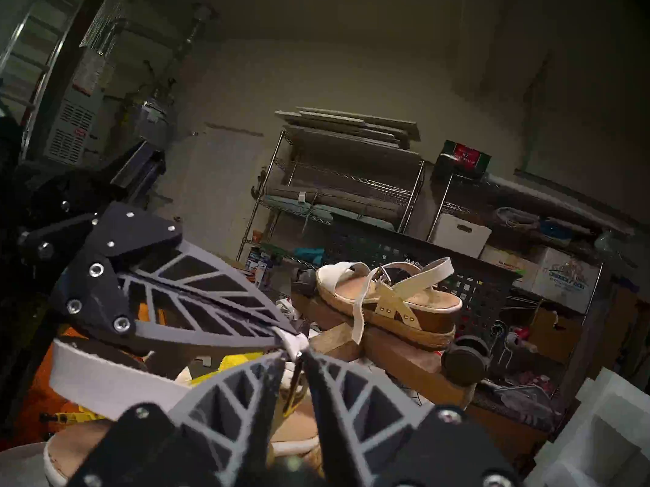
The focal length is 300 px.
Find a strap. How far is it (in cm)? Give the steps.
Location: (438, 270)
Opposite edges: (397, 295), (451, 262)
Apparent size = √((451 - 397)² + (295 - 262)²) = 63 px
Actual size ≈ 7.1 cm
Depth = focal length × actual size / apparent size = 300 × 7.1 / 63 = 33.8 cm
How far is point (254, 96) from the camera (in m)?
3.048
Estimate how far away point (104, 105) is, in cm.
291.0
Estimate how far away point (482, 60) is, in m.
1.912
